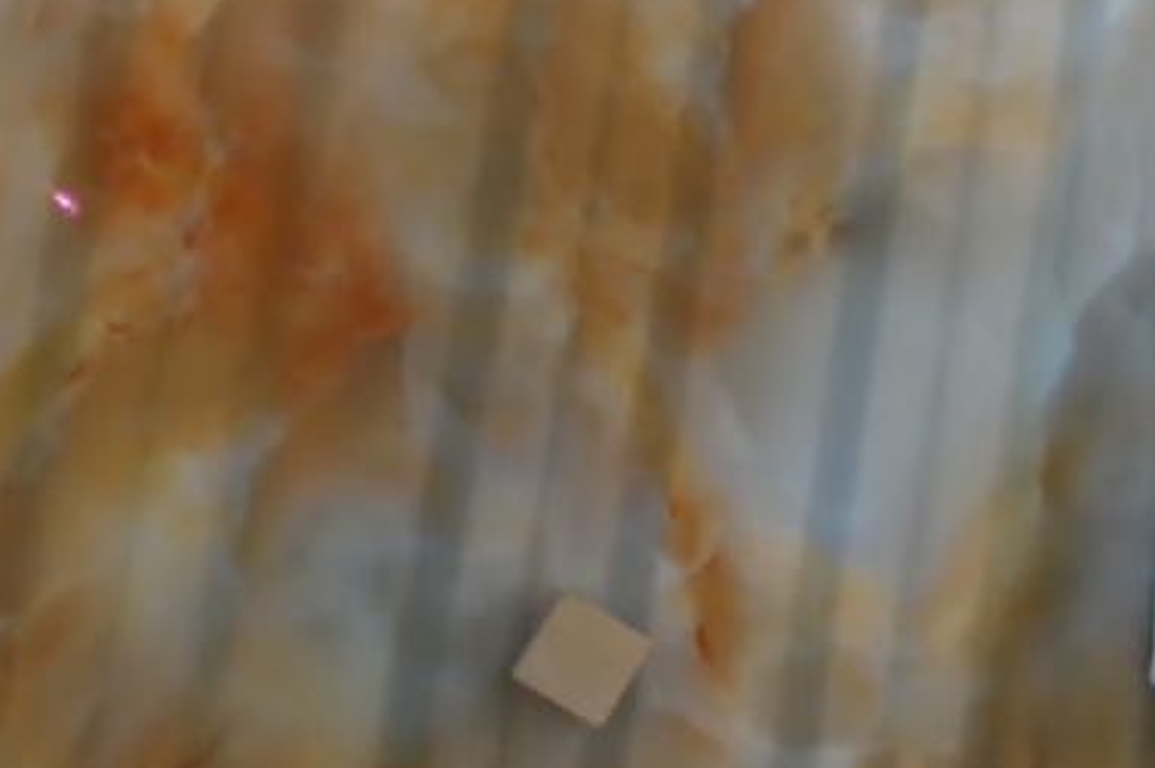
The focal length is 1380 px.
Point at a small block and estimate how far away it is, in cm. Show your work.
Pixel: (582, 655)
Opposite edges: (539, 633), (626, 685)
Size in pixels = √((626 - 539)² + (685 - 633)²) = 101 px
Physical size ≈ 2.0 cm
Depth = focal length × physical size / size in pixels = 1380 × 2.0 / 101 = 27.3 cm
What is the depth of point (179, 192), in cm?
28.1
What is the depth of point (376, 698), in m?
0.282
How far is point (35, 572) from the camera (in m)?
0.274
